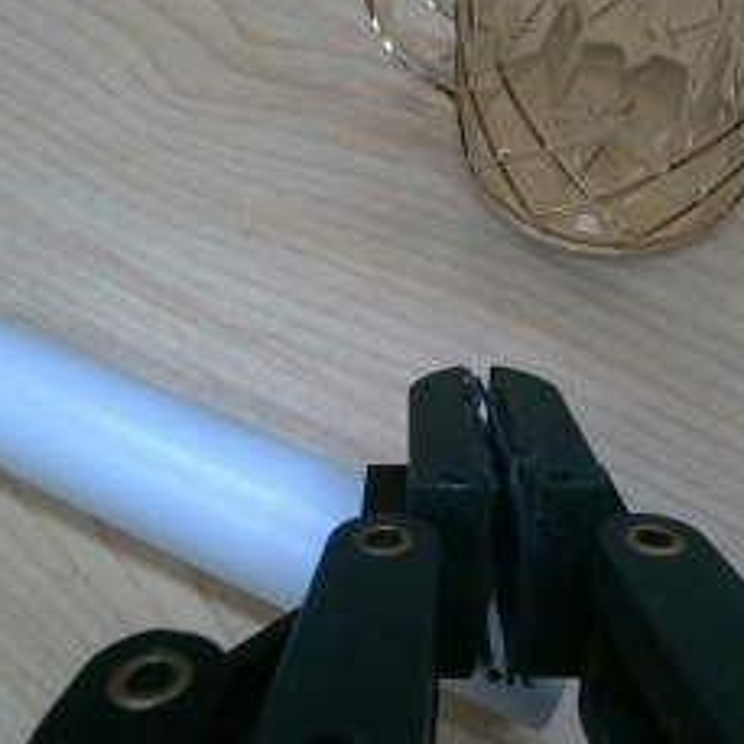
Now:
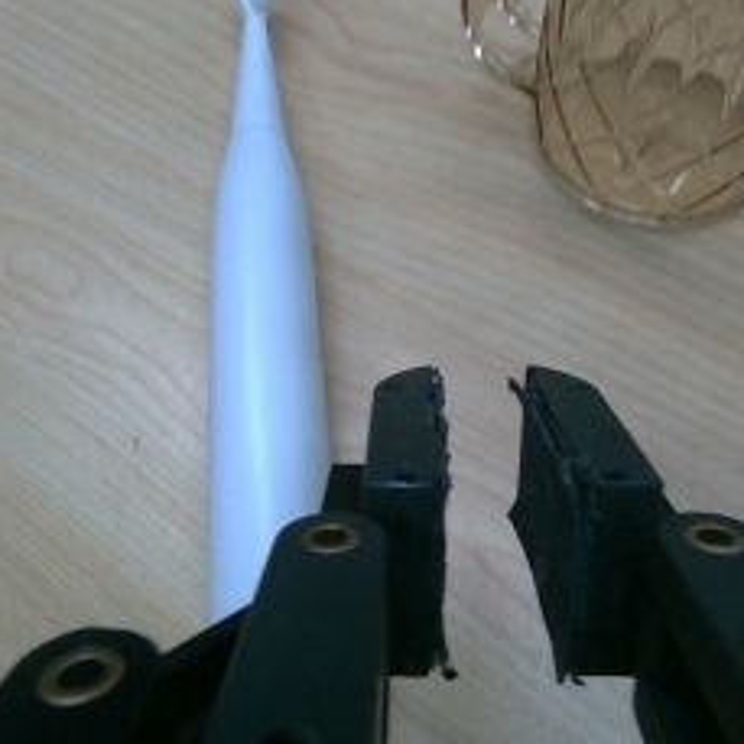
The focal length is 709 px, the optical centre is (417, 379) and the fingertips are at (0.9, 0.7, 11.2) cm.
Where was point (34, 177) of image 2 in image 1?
out of view
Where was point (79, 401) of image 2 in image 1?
out of view
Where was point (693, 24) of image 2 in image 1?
[636, 1]
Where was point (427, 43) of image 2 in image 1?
[335, 37]
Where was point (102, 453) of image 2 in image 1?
out of view
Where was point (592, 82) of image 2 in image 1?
[513, 86]
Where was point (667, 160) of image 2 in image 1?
[617, 178]
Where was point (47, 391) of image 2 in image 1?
out of view
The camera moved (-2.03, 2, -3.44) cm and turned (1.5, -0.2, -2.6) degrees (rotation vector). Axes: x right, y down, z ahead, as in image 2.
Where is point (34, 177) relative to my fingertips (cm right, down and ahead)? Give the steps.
Same point in image 1: out of view, so can't triangulate
Estimated depth ≈ 20.2 cm
Right of the camera = (x - centre x) × depth / focal length = (34 - 417) × 20.2 / 709 = -10.9 cm
Down from the camera = (y - centre y) × depth / focal length = (177 - 379) × 20.2 / 709 = -5.8 cm
Offset = (right, down, depth) - fingertips = (-10.9, -5.8, 20.2) - (0.9, 0.7, 11.2) = (-11.8, -6.5, 9.0) cm
Would the fingertips close on that exact spot? no
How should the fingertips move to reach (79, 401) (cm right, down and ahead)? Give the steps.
Same point in image 1: out of view, so can't triangulate
Estimated depth ≈ 16.8 cm
Right of the camera = (x - centre x) × depth / focal length = (79 - 417) × 16.8 / 709 = -8.0 cm
Down from the camera = (y - centre y) × depth / focal length = (401 - 379) × 16.8 / 709 = 0.5 cm
Offset = (right, down, depth) - fingertips = (-8.0, 0.5, 16.8) - (0.9, 0.7, 11.2) = (-8.9, -0.2, 5.6) cm
Would the fingertips close on that exact spot? no
